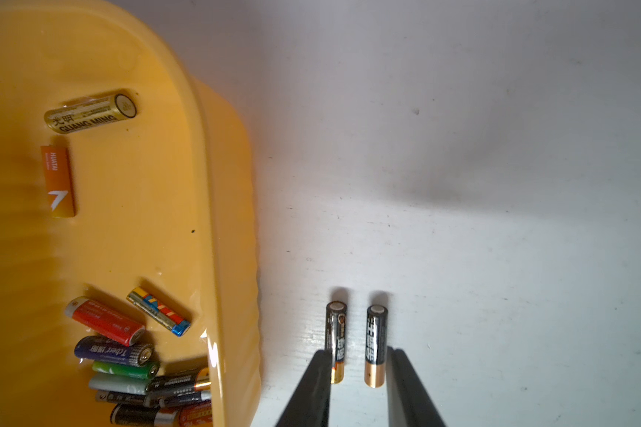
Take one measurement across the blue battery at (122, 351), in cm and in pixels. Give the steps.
Actual span: about 5.0 cm
Edges: (76, 345), (149, 356)
Apparent span = sqrt((149 - 76)^2 + (356 - 345)^2) = 74 px
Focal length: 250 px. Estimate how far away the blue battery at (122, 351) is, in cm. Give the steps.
Depth = focal length * actual span / apparent span = 250 * 5.0 / 74 = 16.9 cm
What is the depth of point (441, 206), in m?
0.155
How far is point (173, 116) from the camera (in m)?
0.154
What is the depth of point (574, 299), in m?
0.159
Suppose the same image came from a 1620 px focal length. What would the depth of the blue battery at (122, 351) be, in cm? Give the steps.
Depth = focal length * actual span / apparent span = 1620 * 5.0 / 74 = 109.5 cm
